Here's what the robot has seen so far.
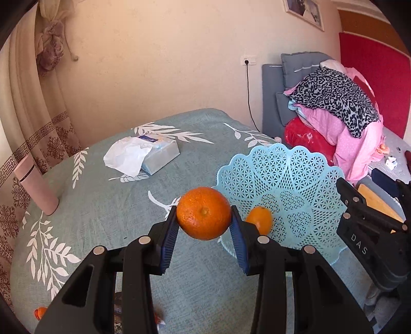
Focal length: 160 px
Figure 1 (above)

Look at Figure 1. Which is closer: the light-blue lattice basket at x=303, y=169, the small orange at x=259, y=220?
the small orange
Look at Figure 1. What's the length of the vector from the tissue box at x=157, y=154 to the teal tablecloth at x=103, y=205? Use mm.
~159mm
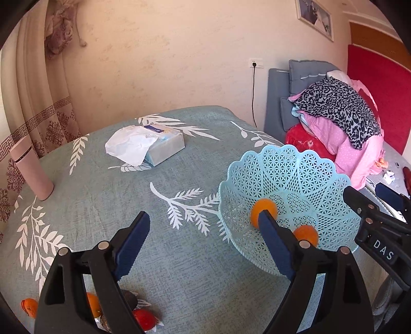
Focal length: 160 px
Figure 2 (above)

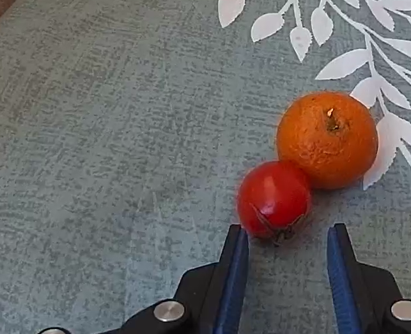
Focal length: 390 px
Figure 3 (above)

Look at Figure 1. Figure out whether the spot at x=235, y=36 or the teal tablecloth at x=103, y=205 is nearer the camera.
the teal tablecloth at x=103, y=205
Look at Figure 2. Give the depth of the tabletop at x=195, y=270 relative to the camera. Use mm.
~164mm
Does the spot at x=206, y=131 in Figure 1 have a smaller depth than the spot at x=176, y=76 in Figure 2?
yes
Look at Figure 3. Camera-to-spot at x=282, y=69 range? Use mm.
~193mm
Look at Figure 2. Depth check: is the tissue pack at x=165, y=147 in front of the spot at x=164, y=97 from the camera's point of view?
yes
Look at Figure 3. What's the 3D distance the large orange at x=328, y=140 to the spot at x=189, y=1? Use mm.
~140mm
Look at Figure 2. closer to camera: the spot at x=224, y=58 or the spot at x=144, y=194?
the spot at x=144, y=194
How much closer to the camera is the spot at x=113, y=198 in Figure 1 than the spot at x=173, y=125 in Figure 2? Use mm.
161mm
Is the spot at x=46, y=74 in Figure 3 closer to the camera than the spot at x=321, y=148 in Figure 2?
yes
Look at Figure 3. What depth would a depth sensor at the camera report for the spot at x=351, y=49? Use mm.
~199mm
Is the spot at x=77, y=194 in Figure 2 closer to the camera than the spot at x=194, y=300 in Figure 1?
no
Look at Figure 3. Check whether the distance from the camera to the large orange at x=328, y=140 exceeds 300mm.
no
